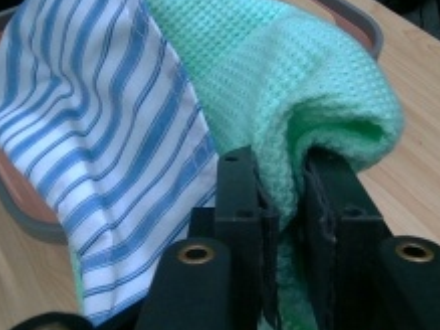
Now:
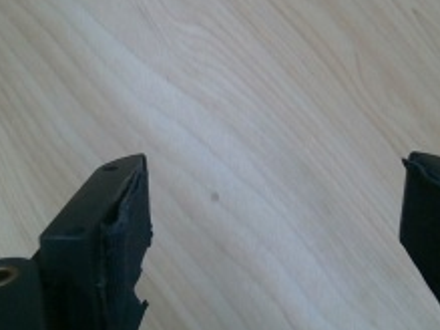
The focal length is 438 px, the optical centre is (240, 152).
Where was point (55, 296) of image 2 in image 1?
on the gripper
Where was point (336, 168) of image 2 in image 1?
out of view
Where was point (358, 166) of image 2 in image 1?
out of view
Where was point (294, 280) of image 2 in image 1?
out of view
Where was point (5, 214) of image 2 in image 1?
out of view
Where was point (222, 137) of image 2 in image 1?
out of view
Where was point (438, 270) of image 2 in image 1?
on the gripper
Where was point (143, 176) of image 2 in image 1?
on the gripper
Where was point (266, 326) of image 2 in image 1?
out of view
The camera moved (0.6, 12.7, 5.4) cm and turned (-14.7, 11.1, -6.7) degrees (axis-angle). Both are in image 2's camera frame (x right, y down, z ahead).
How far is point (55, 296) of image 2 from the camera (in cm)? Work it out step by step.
Same point in image 1: it moves with the camera, so can't triangulate
Depth: about 6.9 cm
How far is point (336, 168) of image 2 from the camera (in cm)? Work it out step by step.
Same point in image 1: out of view, so can't triangulate
Depth: about 22.0 cm
